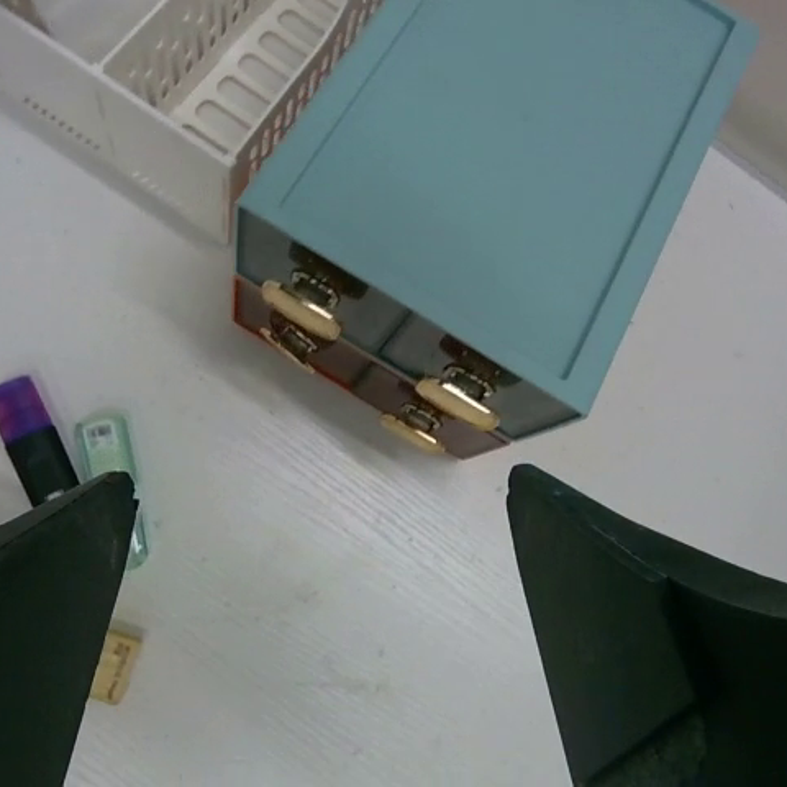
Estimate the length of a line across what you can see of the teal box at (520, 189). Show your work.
Actual size ≈ 16.2 cm
Opposite edges: (313, 95), (659, 252)
Size in the image = √((659 - 313)² + (252 - 95)²) = 380 px
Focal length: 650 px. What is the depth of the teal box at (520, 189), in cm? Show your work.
Distance from the camera = focal length · actual size / size in the image = 650 · 16.2 / 380 = 27.7 cm
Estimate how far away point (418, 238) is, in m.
0.26
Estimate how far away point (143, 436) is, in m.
0.37
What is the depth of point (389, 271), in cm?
25.7
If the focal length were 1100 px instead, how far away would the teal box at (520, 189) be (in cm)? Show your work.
Distance from the camera = focal length · actual size / size in the image = 1100 · 16.2 / 380 = 46.9 cm
